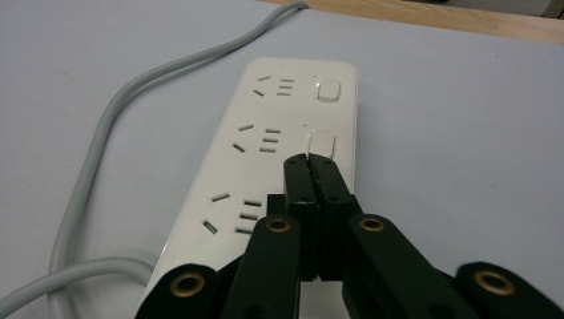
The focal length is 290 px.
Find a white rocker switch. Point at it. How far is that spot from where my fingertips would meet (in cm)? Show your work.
Where the fingertips would meet: at (304, 176), depth ≈ 11.2 cm
White rocker switch: at (322, 142), depth ≈ 13.7 cm
Forward = object depth - fingertip depth = 13.7 - 11.2 = 2.5 cm
Right of the fingertips ≈ 1.1 cm
Down from the fingertips ≈ -1.4 cm
Total distance = √(forward² + right² + down²) = √(2.5² + 1.1² + (-1.4)²) = 3.1 cm
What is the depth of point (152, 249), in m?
0.138
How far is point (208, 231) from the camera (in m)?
0.112
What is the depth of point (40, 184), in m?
0.167
